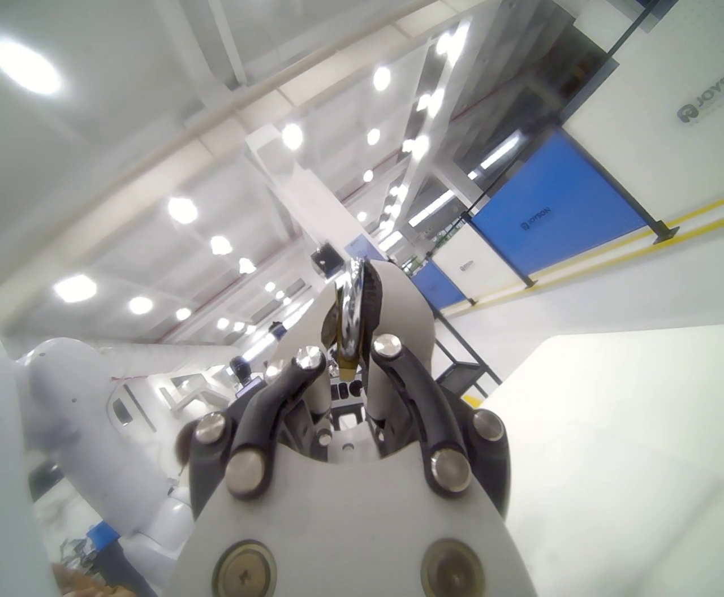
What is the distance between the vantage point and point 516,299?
10.078 feet

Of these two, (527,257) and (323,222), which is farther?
(323,222)

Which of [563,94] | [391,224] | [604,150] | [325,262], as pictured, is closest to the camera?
[604,150]

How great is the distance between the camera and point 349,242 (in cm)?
330.5

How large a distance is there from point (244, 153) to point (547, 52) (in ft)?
16.609

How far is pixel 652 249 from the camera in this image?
1.741 meters

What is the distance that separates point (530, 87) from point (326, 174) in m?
3.928

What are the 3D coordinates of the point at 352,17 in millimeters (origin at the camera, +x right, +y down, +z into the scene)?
(-111, -2791, 2739)

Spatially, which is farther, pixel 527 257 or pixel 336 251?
pixel 336 251

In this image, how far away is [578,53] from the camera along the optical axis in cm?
377.3

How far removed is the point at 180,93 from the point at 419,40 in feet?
8.223

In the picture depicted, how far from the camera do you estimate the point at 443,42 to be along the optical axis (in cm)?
336.6

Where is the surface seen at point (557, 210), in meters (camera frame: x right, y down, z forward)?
(1.609, -0.597, 2.215)

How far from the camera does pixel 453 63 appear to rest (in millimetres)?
3399

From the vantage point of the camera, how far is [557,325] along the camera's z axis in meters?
2.022

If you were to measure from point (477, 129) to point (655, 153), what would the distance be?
176.79 inches

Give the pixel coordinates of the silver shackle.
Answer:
(353, 304)

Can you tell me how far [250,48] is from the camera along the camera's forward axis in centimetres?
241.0
